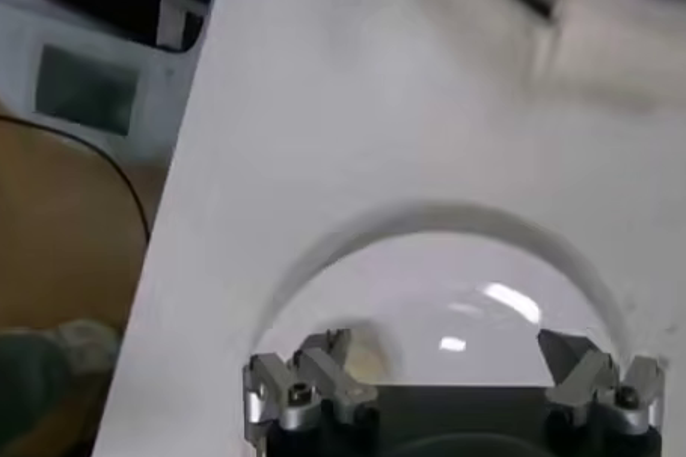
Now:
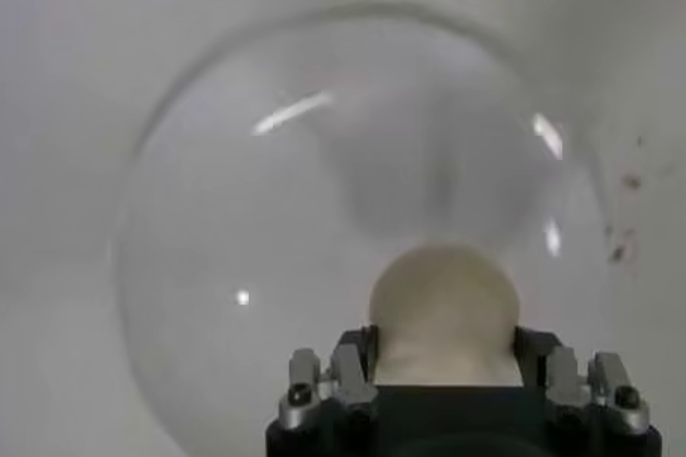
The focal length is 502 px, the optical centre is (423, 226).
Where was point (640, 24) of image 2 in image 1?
[682, 230]
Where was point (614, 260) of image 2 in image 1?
hidden
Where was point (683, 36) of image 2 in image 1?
out of view
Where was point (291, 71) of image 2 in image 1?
[388, 267]
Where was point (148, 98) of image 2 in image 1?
[278, 273]
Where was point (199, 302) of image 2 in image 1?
hidden
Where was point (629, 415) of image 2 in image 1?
on the gripper
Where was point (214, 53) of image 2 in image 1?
[330, 241]
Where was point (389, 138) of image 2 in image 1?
[459, 318]
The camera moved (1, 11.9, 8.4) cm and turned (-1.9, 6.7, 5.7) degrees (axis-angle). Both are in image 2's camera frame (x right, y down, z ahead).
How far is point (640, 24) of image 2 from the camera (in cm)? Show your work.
In image 1: (682, 230)
Lens distortion: small
With the camera's turn undone = (682, 230) rotated by (1.9, -6.7, -5.7) degrees = (610, 192)
Disparity in y = 192 - 24 = 168 px
Pixels from centre = 192 - 226 = -34 px
Depth = (focal length * move down - pixels from centre * move ahead) / disparity = (502 * 11.9 - (-34) * 8.4) / 168 = (5973.8 - (-285.6)) / 168 = 6259.4 / 168 = 37.3 cm
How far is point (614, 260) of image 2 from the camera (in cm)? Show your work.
In image 1: hidden, so can't triangulate
Estimated depth: about 37.4 cm
